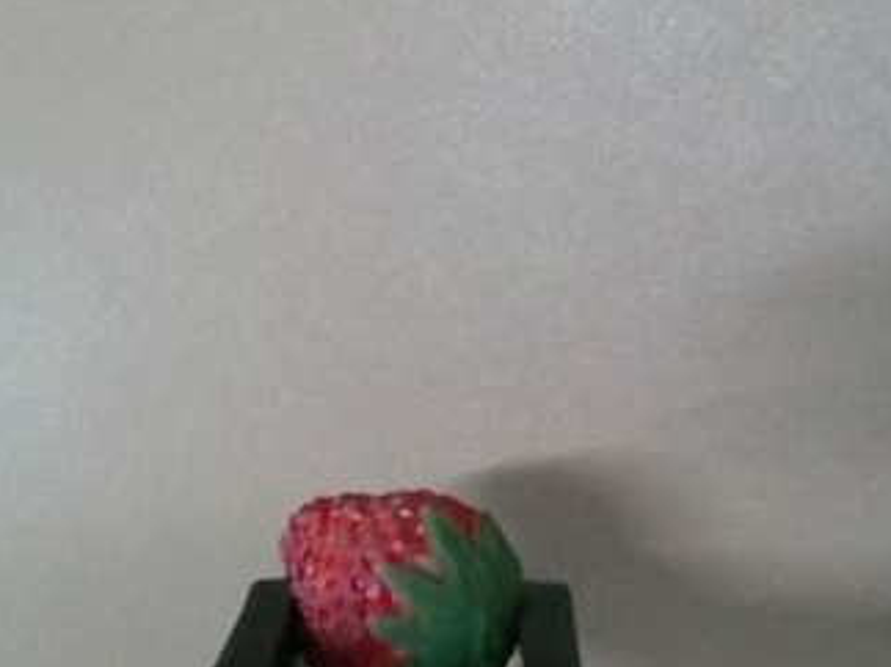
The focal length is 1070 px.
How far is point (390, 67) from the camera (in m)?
0.186
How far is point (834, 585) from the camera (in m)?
0.164
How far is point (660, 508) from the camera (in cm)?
17.4
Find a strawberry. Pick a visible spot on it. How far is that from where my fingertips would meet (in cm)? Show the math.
Where the fingertips would meet: pixel (416, 646), depth ≈ 16.4 cm
Strawberry: pixel (404, 577), depth ≈ 14.3 cm
Ahead = object depth − fingertip depth = 14.3 − 16.4 = -2.1 cm
Right of the fingertips ≈ 0.0 cm
Down from the fingertips ≈ -1.7 cm
Straight-line distance = √(ahead² + right² + down²) = √((-2.1)² + 0.0² + (-1.7)²) = 2.7 cm
